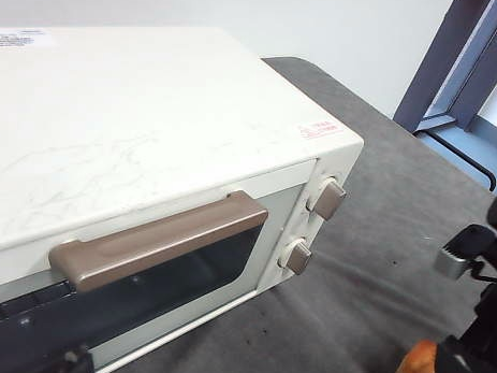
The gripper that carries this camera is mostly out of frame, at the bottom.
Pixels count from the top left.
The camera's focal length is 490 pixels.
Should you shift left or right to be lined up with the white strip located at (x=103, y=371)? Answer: left
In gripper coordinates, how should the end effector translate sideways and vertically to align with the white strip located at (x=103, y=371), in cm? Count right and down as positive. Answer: [-12.8, 15.7]
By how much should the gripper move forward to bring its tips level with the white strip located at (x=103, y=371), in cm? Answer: 21.8
